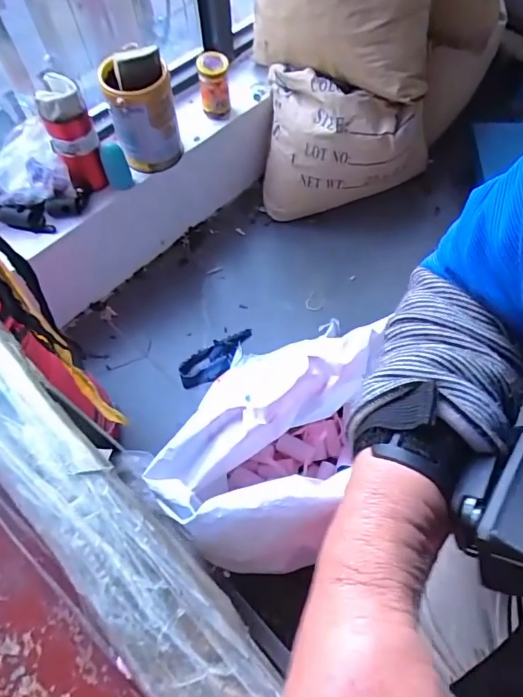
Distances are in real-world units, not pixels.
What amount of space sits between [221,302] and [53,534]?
0.909 metres

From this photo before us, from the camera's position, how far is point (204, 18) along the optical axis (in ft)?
3.780

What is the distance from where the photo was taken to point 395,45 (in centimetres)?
88.8

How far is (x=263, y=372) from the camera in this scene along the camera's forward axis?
77.2cm

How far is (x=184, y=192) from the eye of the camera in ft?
3.793

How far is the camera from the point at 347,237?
1178 millimetres

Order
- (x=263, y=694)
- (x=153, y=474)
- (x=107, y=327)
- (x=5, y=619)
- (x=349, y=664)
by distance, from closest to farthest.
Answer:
(x=349, y=664), (x=263, y=694), (x=5, y=619), (x=153, y=474), (x=107, y=327)

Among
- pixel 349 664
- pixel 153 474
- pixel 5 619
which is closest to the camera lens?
pixel 349 664

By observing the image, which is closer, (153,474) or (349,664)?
(349,664)

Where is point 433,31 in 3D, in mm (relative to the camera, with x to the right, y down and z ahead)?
(372, -684, 1039)

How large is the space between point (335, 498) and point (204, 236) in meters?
0.791

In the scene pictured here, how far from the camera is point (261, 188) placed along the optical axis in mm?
1266

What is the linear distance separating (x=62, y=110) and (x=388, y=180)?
696 mm

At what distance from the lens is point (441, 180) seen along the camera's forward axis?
126.7 centimetres

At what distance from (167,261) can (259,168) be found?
32.2 cm

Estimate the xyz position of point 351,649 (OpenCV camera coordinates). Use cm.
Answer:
(2.8, 9.4, 15.0)

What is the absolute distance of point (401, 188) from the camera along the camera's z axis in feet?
4.124

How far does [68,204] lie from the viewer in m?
0.953

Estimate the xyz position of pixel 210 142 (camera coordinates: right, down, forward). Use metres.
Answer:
(-0.111, -0.445, 1.046)

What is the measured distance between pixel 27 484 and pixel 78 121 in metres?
0.794

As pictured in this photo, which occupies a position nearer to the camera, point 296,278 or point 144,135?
point 144,135

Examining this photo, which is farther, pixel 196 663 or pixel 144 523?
pixel 144 523

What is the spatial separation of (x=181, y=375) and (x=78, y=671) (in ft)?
2.633
